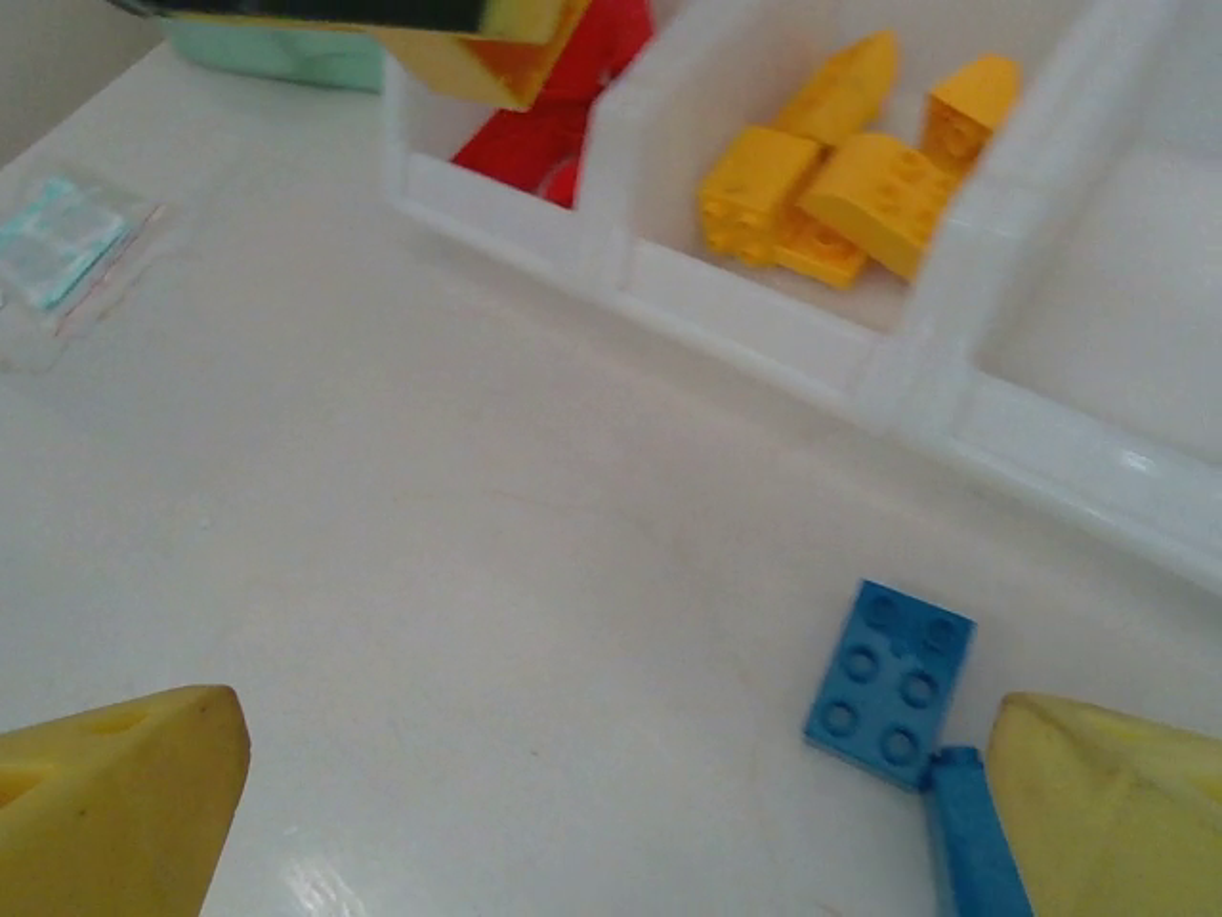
Distance of the blue lego seen at (974,864) from the lens?
A. 16.8cm
B. 31.1cm
C. 57.4cm
A
How long is it, the studded blue brick seen at (892,673)?
A. 12.4cm
B. 7.7cm
C. 3.0cm
D. 4.8cm
D
